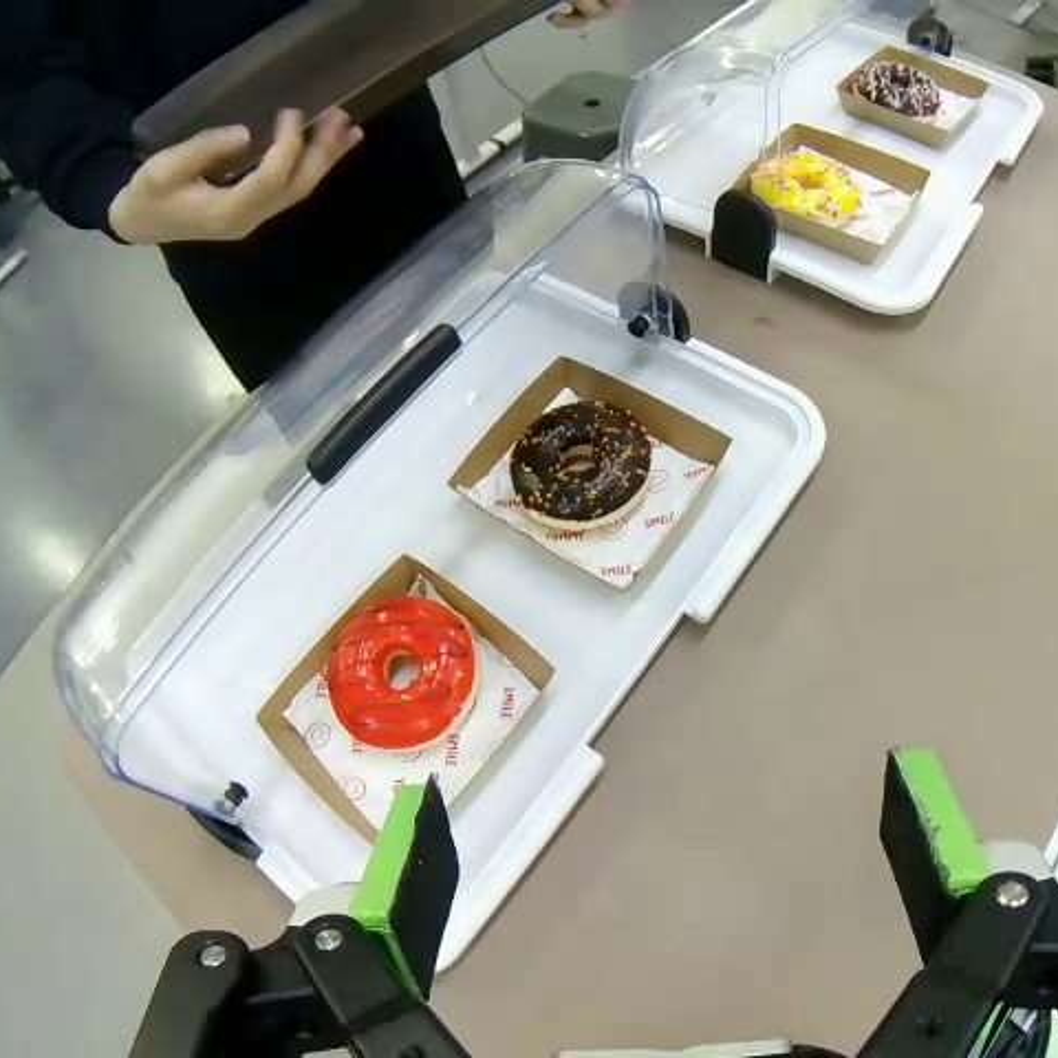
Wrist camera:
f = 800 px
closer one? the red-glazed donut seen at [391, 717] / the chocolate donut seen at [583, 461]
the red-glazed donut

Does the chocolate donut seen at [583, 461] measure wider than 20 cm across?
no

From the red-glazed donut seen at [391, 717], how far is the chocolate donut seen at [583, 461]?
around 20.3 cm

